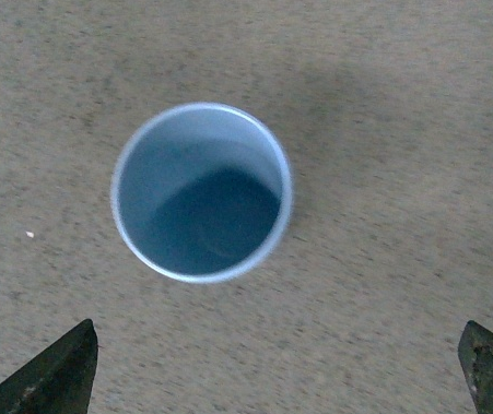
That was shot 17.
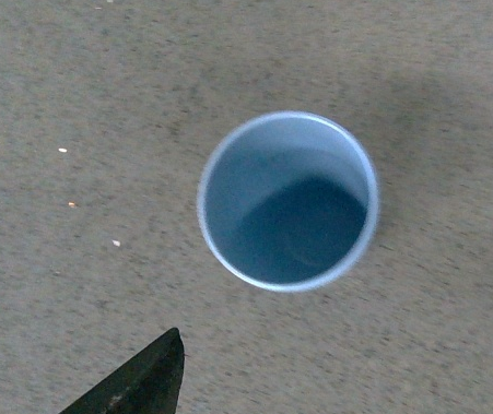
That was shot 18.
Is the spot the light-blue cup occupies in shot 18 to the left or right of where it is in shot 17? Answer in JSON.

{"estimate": "right"}

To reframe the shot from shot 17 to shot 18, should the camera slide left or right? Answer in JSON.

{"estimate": "left"}

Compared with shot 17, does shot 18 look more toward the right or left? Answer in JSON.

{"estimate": "left"}

